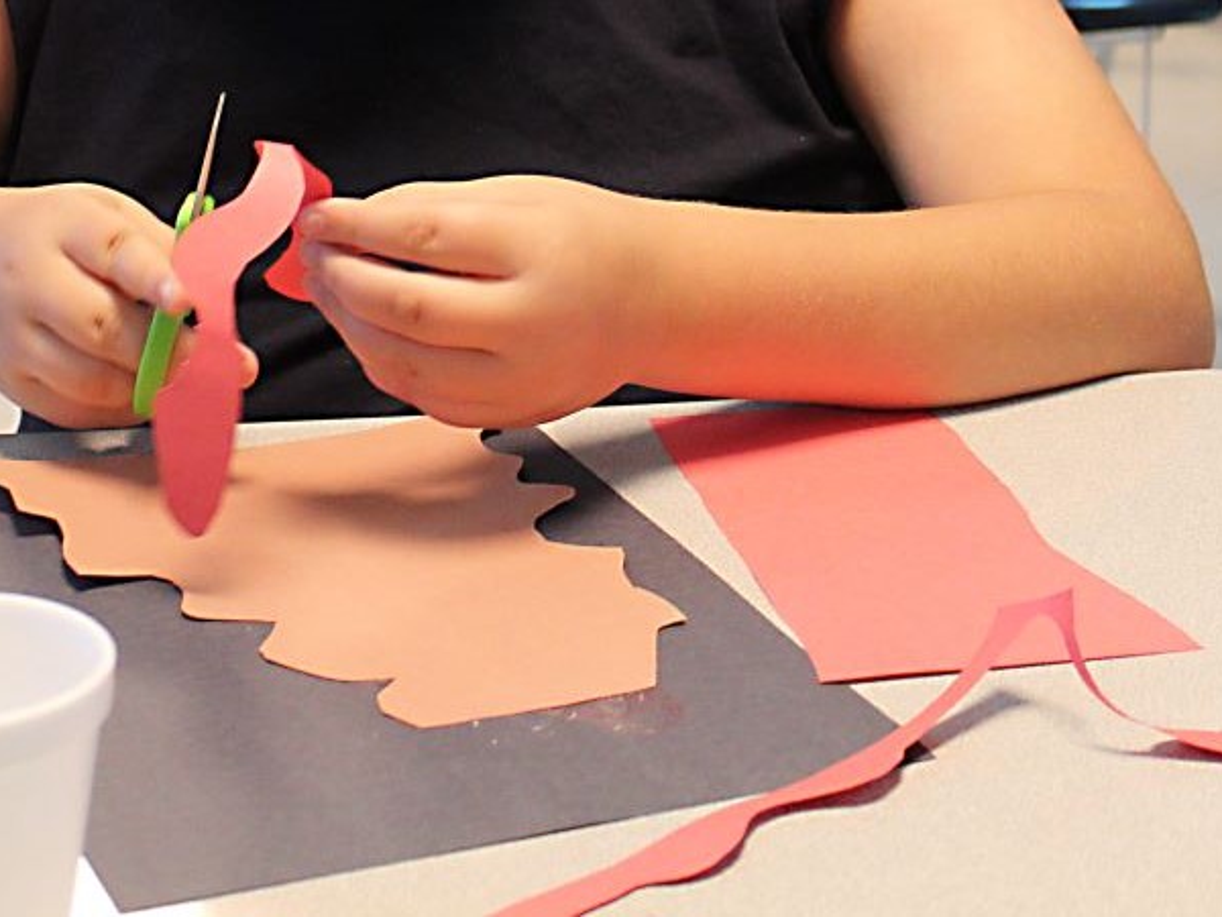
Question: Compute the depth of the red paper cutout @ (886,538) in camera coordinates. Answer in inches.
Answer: Approx. 50.5 inches.

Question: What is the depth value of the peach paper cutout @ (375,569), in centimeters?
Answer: Approx. 125.4 centimeters.

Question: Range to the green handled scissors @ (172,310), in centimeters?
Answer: Approx. 125.6 centimeters.

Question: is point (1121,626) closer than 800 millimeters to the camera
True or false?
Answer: False.

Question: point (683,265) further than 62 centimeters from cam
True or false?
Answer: True.

